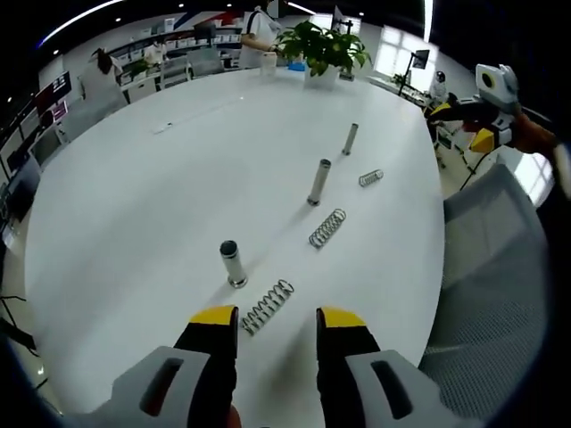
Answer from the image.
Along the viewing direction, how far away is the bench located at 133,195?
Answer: About 20.8 cm.
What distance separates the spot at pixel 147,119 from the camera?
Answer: Close to 38.5 cm.
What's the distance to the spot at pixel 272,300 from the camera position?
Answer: Roughly 15.0 cm.
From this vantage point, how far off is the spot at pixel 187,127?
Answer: Looks like 33.6 cm.
